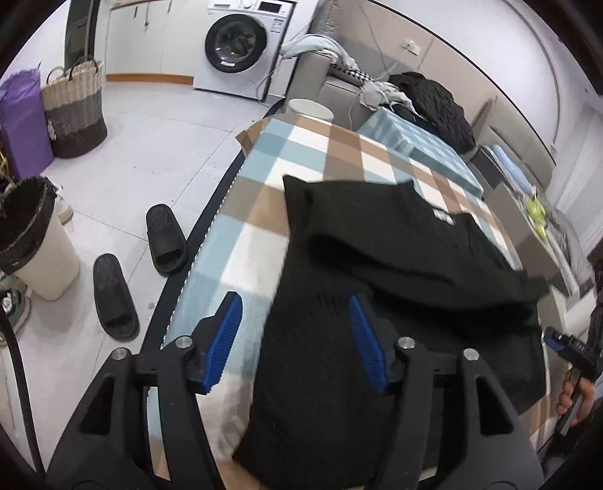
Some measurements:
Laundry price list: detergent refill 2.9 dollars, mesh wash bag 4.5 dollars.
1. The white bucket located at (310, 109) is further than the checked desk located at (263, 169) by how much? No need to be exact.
42 inches
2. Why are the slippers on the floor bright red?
The slippers on the floor aren't bright red; they are black.
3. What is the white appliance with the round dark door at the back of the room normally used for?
washing clothes
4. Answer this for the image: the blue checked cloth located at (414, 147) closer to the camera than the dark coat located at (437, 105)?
yes
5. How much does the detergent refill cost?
The detergent refill costs 2.9 dollars.
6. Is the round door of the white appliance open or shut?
shut
